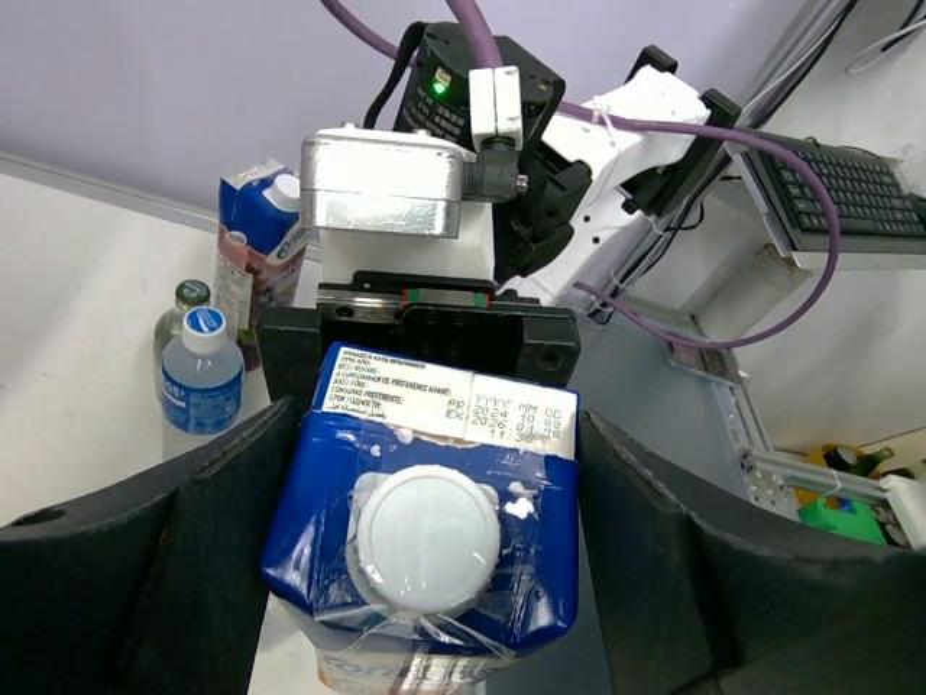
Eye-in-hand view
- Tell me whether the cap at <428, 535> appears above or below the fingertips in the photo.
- Below.
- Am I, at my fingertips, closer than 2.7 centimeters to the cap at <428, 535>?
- No.
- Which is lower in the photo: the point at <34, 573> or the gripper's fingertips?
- The point at <34, 573>.
